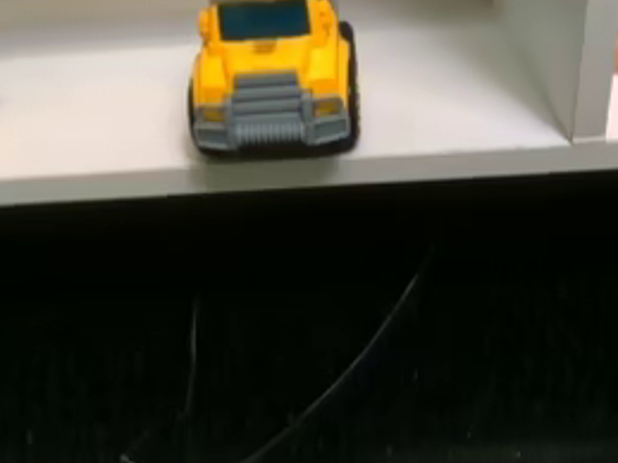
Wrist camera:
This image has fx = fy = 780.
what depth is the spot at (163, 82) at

Approximately 14.6 in.

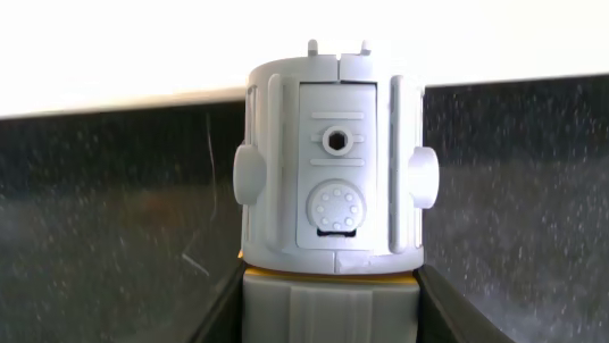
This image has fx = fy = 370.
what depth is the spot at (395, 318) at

Approximately 2.9 in.

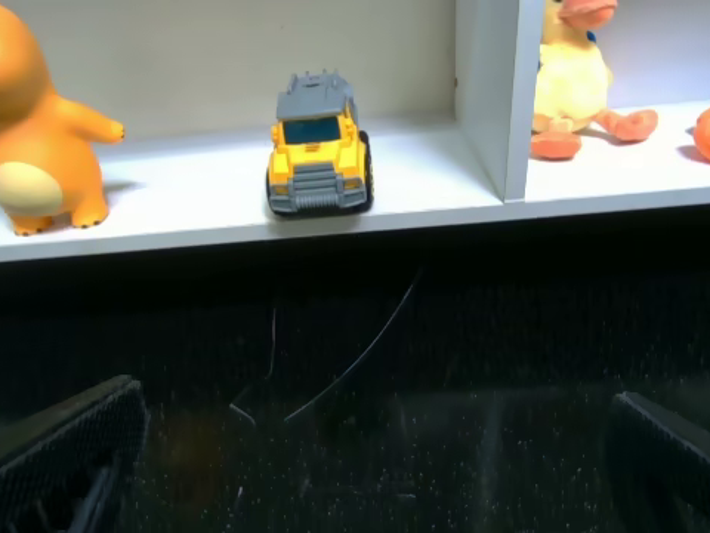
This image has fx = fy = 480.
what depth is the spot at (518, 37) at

Approximately 9.3 in.

